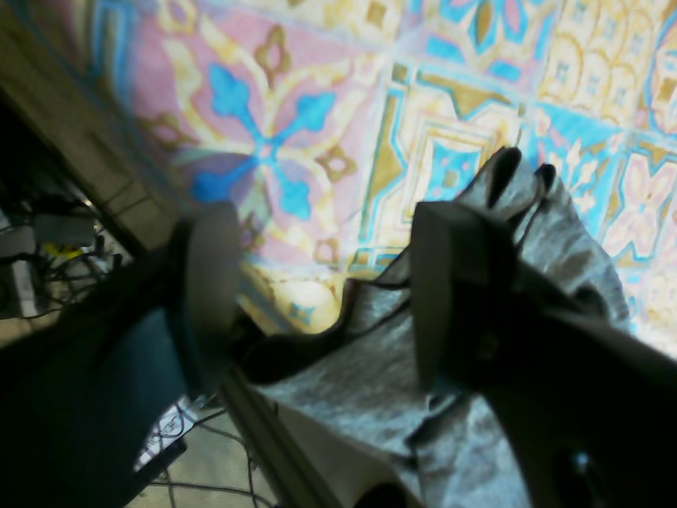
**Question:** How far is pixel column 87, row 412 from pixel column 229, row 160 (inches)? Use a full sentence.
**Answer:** In the real scene, pixel column 87, row 412 and pixel column 229, row 160 are separated by 4.0 inches, point to point.

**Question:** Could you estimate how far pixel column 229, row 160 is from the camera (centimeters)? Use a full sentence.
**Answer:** The z-distance from the camera to pixel column 229, row 160 is 15.2 centimeters.

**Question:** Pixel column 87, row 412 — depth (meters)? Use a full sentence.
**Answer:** Pixel column 87, row 412 sits 0.067 meters from the camera.

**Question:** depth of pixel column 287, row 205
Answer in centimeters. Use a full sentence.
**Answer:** Pixel column 287, row 205 has a depth from the camera of 16.7 centimeters.

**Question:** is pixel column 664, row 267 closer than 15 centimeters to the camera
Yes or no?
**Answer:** no

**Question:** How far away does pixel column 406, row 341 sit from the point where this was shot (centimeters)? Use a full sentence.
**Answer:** The camera sees pixel column 406, row 341 at a depth of 18.7 centimeters.

